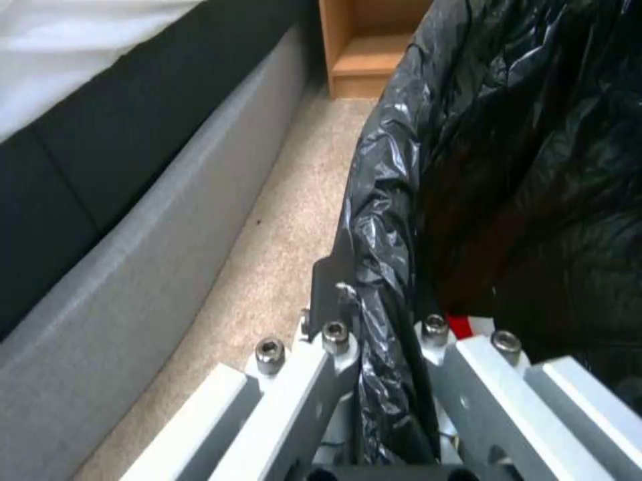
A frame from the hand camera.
Query: Which one's further back, the surface at (348, 100) or the surface at (266, 159)? Tell me briefly.
Result: The surface at (348, 100).
Query: which one closer to camera, the surface at (501, 52) or the surface at (380, 54)? Tell me briefly.
Result: The surface at (501, 52), it seems.
Query: In this picture, how far from the camera is the surface at (336, 35)? Answer in a sentence.
Result: It's 34.1 inches away.
Query: Which of the surface at (536, 89) and the surface at (210, 169) is at the front, depth-wise? Tell me briefly.
Result: Should be the surface at (536, 89).
